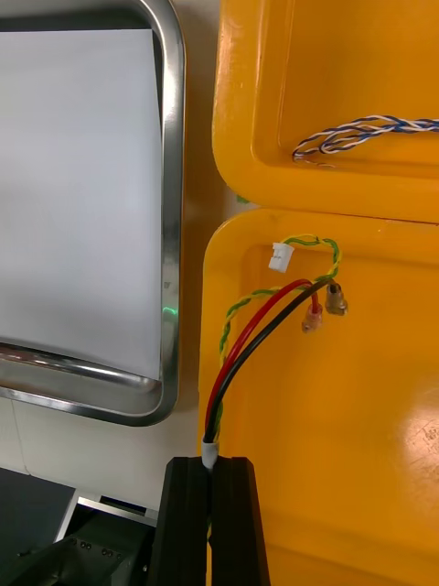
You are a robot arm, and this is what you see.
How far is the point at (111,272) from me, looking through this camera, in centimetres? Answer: 24.2
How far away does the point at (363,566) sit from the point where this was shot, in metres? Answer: 0.283
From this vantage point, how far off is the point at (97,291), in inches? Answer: 9.9
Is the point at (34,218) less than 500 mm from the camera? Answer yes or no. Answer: yes
